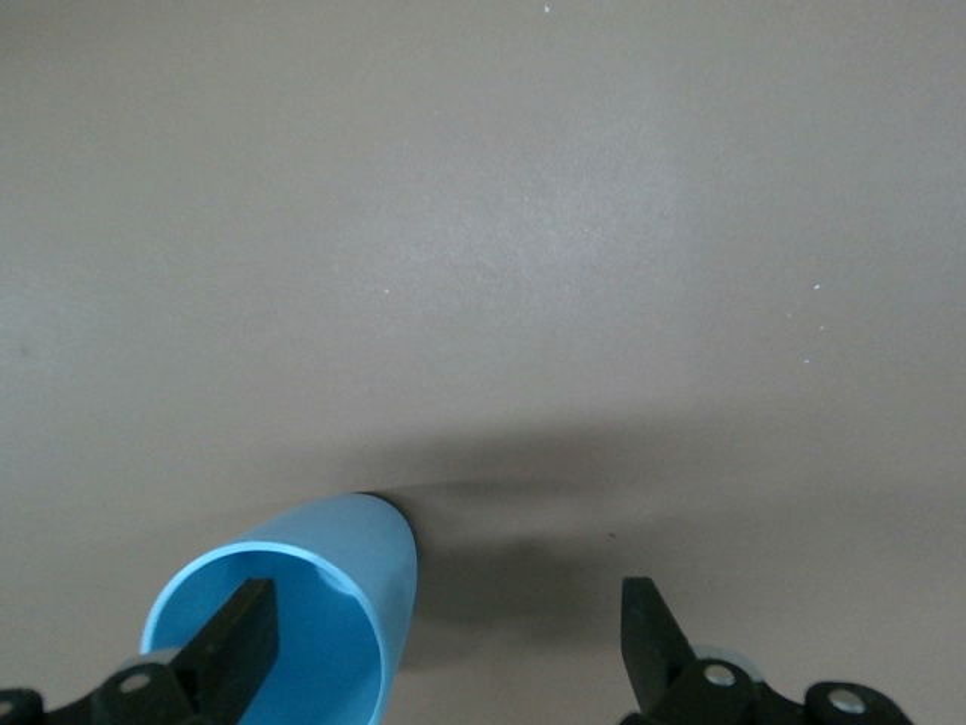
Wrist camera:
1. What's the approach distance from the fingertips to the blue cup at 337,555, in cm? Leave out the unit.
1.4
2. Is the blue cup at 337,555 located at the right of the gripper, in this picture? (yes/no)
No
